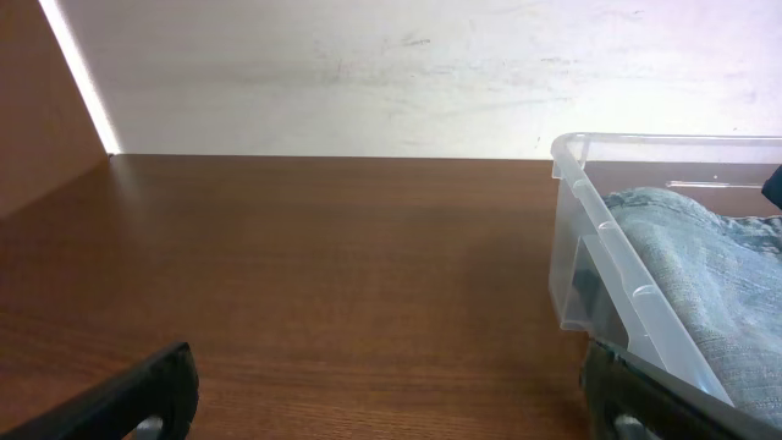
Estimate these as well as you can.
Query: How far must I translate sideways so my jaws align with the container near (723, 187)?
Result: For the container near (723, 187): 27.5 centimeters right.
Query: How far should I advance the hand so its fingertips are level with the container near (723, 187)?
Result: 23.5 centimeters along the approach axis.
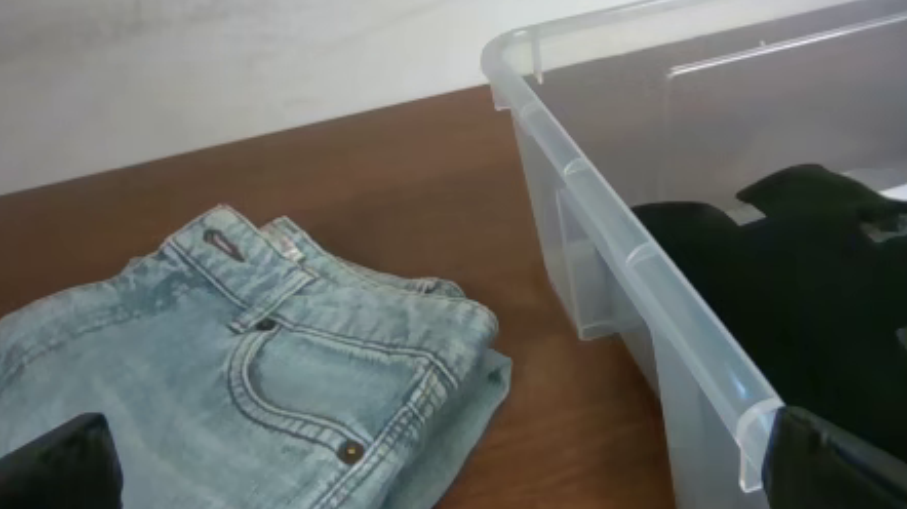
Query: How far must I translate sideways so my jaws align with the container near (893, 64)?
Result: For the container near (893, 64): 25.5 centimeters right.
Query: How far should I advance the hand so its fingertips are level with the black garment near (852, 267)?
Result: 15.0 centimeters along the approach axis.
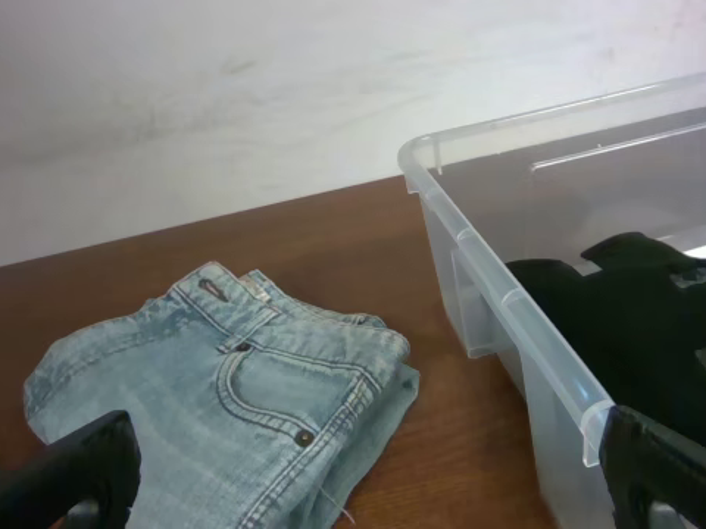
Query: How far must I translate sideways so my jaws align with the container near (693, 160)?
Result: For the container near (693, 160): 25.5 centimeters right.
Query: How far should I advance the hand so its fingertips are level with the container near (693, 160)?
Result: 30.7 centimeters along the approach axis.
